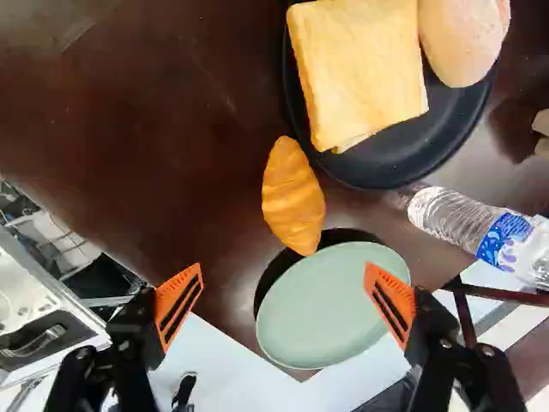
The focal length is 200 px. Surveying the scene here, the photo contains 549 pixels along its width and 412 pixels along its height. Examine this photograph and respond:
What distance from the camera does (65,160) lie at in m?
0.180

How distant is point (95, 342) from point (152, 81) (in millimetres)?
696

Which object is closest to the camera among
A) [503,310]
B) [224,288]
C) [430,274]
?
[224,288]

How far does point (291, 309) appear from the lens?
31.0 cm

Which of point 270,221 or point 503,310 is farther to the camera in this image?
point 503,310

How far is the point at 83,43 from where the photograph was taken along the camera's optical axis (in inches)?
5.92

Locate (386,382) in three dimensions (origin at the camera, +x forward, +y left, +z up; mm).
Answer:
(2205, -1132, -1803)

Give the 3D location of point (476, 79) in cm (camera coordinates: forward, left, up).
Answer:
(19.4, -19.3, 13.7)

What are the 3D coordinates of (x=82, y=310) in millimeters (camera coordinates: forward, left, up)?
(465, 464, -216)

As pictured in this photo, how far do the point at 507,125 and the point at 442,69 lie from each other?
0.578 ft

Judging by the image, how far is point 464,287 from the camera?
0.552 meters

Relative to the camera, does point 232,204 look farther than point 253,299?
No

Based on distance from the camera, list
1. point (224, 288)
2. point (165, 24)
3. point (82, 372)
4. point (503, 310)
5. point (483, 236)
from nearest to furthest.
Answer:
1. point (82, 372)
2. point (165, 24)
3. point (483, 236)
4. point (224, 288)
5. point (503, 310)

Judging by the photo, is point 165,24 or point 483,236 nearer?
point 165,24

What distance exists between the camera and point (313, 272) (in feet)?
0.956

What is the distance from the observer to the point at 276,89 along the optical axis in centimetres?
19.6

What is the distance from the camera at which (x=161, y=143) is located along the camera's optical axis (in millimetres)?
193

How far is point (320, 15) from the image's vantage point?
0.495 feet

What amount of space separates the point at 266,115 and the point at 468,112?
0.803ft

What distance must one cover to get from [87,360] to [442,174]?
0.391 meters

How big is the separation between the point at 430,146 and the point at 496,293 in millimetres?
536

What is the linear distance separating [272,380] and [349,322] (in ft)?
5.953

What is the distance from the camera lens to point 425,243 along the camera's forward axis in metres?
0.331
